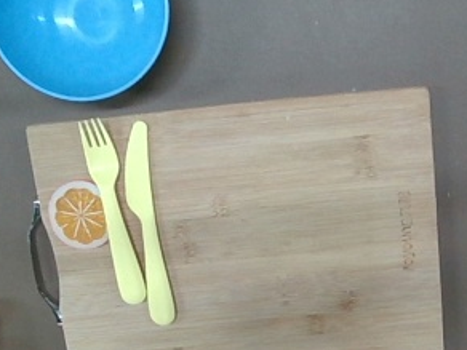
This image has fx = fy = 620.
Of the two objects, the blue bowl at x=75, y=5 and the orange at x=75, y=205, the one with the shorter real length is the orange.
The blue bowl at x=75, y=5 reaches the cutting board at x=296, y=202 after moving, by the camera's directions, 172 mm right, 154 mm down and 33 mm forward.
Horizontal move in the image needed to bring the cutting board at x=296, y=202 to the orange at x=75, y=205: left.
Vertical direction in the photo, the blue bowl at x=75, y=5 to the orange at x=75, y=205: down.
